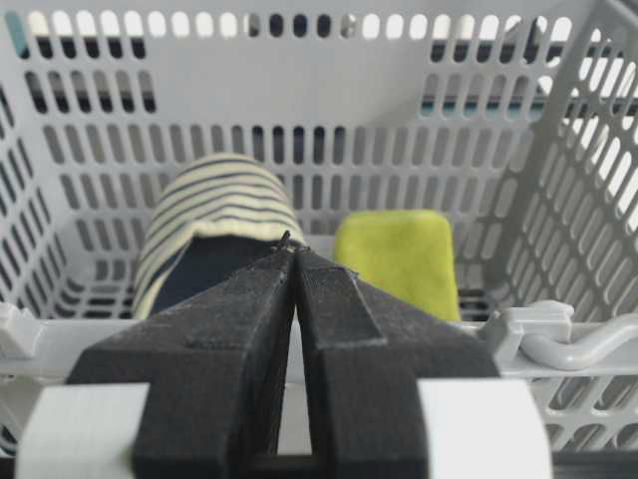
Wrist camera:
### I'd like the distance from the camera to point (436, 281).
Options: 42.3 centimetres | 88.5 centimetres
42.3 centimetres

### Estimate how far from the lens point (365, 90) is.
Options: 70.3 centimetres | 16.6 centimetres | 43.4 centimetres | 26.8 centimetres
43.4 centimetres

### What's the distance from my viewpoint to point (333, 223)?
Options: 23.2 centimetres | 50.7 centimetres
50.7 centimetres

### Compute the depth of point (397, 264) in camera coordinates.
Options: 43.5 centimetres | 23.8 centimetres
43.5 centimetres

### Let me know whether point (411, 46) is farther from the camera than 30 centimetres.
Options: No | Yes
Yes

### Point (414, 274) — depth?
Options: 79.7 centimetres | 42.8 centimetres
42.8 centimetres

